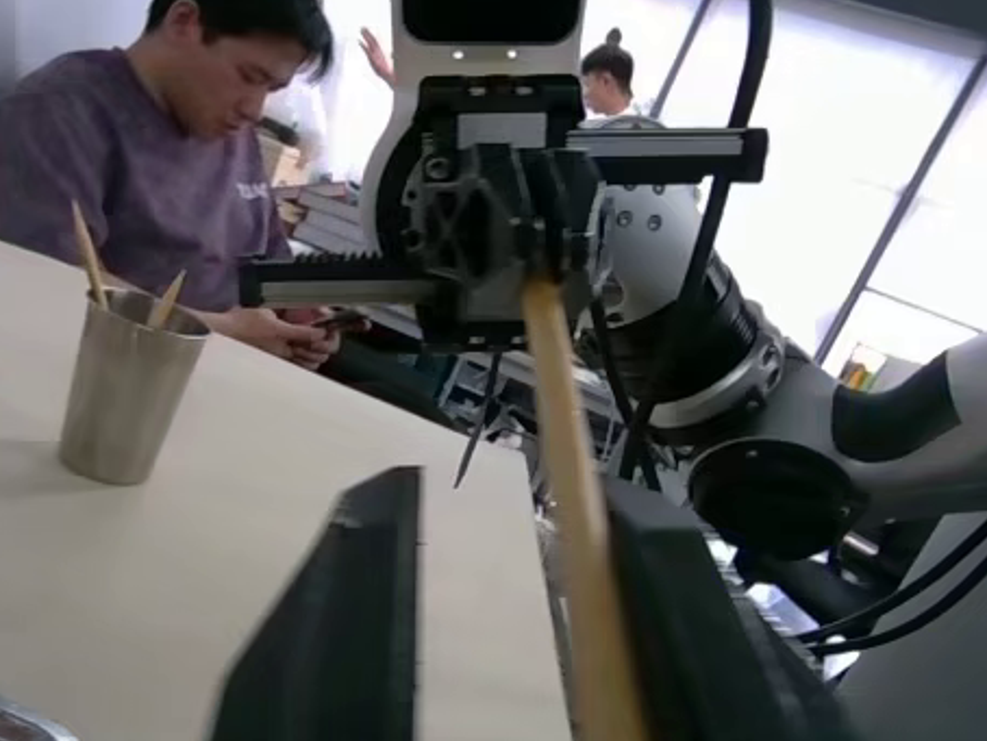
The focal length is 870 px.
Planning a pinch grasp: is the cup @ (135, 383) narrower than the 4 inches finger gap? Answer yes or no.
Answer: Yes
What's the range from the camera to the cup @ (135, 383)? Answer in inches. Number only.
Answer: 16
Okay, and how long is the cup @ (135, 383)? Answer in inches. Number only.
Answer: 4
